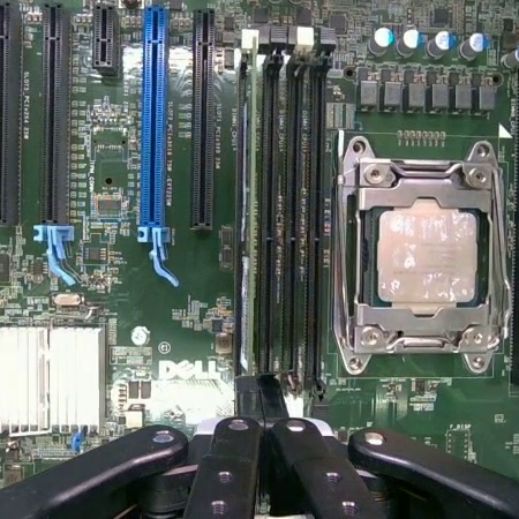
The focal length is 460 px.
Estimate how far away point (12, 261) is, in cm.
19.1
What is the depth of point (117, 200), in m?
0.193
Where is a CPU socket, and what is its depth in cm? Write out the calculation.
Location: (421, 287)
Edge pixels: (332, 253), (505, 251)
Apparent span = √((505 − 332)² + (253 − 251)²) = 173 px
Physical span ≈ 7.7 cm
Depth = focal length × physical span ÷ apparent span = 460 × 7.7 ÷ 173 = 20.5 cm
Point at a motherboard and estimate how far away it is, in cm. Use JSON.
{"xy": [160, 183], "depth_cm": 18.7}
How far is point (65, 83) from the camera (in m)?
0.188
